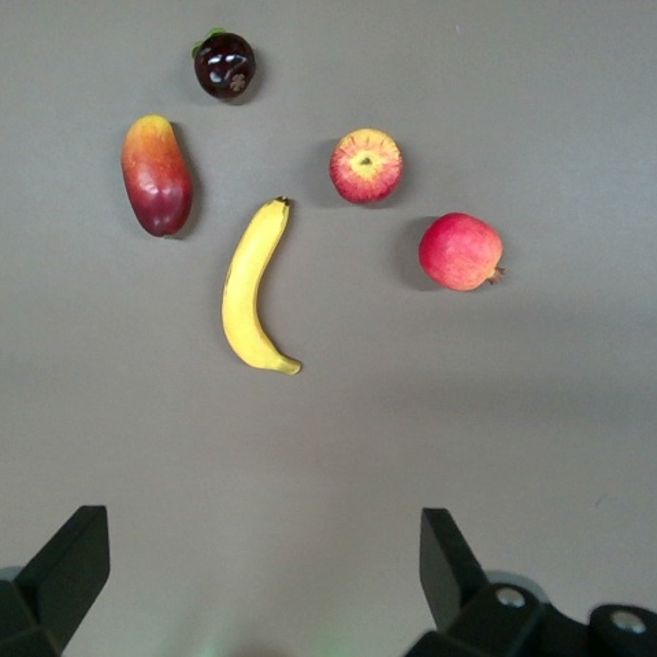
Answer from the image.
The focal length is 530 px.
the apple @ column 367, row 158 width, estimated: 0.069 m
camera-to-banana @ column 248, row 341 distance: 0.578 m
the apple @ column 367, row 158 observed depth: 0.505 m
